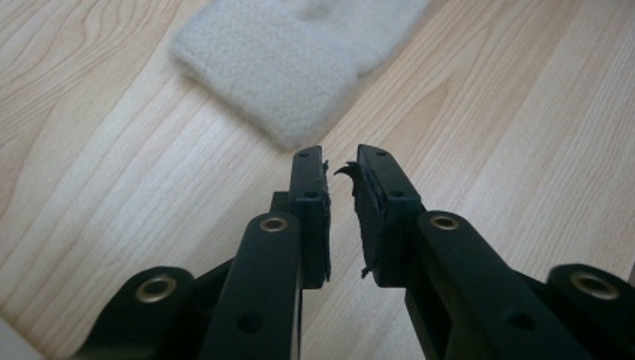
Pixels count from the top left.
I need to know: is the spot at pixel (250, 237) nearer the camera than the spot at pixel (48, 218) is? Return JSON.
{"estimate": true}
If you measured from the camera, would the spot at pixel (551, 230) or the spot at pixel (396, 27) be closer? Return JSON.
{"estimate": "spot at pixel (551, 230)"}
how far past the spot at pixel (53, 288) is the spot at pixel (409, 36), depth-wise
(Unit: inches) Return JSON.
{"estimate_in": 2.0}
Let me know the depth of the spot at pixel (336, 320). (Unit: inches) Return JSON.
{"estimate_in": 5.3}
